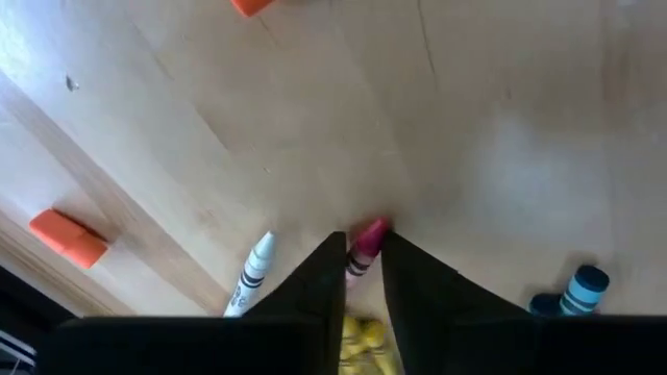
Q: What distance separates the pink crayon @ (364, 245) from the camera in inches?
A: 4.1
Q: What's the z-distance of the white crayon @ (250, 273) from the camera in inches?
A: 4.6
Q: Is the spot at (491, 143) at a shallower depth than the spot at (252, 251)? Answer yes or no.
A: Yes
Q: distance from camera to the spot at (283, 52) in inches?
A: 2.9
Q: quick check: the spot at (470, 306) or the spot at (122, 165) closer to cam?
A: spot at (470, 306)
Q: I want to know how far the spot at (288, 41) is from the camera. (in inches)
A: 2.9
